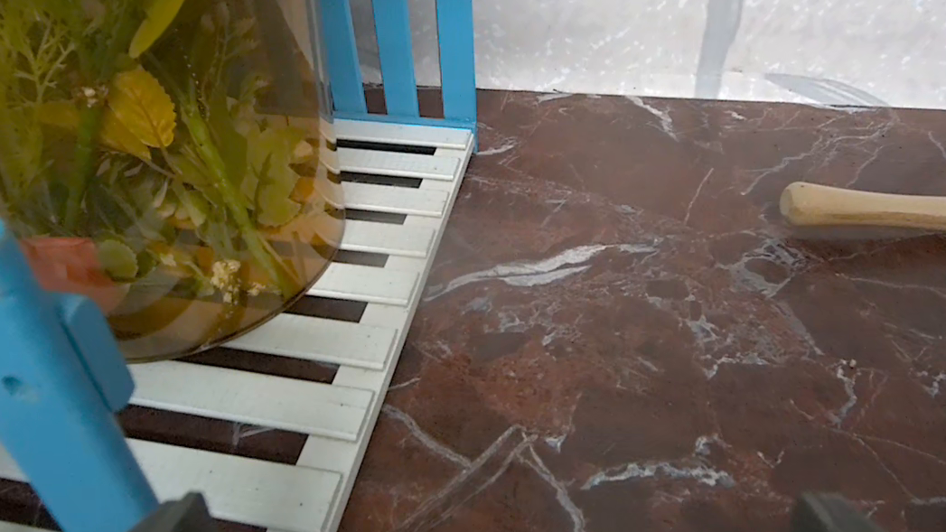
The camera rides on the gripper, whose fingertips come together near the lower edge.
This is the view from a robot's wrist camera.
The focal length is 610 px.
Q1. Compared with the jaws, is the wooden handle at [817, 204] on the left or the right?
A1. right

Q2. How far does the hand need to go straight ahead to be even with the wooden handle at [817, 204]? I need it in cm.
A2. 21.1 cm

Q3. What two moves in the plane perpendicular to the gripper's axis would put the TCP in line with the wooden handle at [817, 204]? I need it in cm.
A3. right: 16.5 cm, down: 6.1 cm

